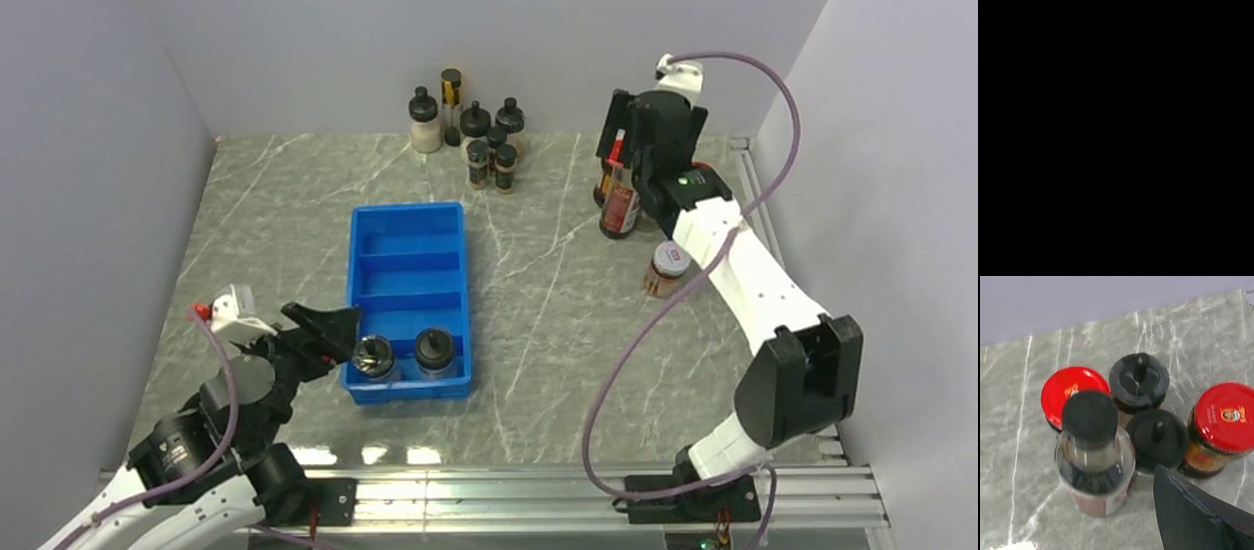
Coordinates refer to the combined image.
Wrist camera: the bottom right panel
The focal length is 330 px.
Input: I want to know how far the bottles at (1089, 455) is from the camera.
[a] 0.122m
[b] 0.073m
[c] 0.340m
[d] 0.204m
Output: d
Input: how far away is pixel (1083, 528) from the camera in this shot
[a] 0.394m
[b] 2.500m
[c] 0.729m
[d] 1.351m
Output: a
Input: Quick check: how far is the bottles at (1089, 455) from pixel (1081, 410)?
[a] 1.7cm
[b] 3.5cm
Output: b
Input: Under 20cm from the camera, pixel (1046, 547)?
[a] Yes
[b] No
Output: b
